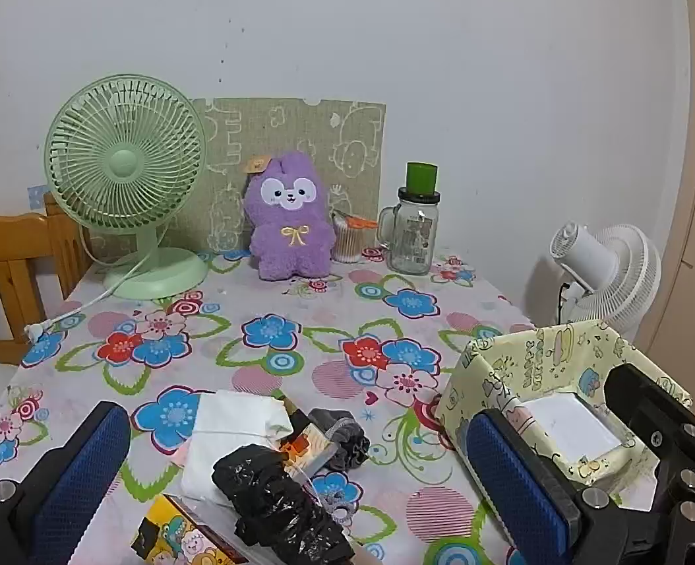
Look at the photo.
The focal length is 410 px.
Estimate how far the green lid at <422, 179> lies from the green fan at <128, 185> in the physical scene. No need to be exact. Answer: 440 mm
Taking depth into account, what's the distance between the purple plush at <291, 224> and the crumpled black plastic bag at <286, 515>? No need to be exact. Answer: 466 mm
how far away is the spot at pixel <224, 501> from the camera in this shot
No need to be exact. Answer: 257 mm
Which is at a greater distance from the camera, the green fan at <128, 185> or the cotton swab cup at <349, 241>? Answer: the cotton swab cup
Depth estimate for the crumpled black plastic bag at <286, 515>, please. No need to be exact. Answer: 222 mm
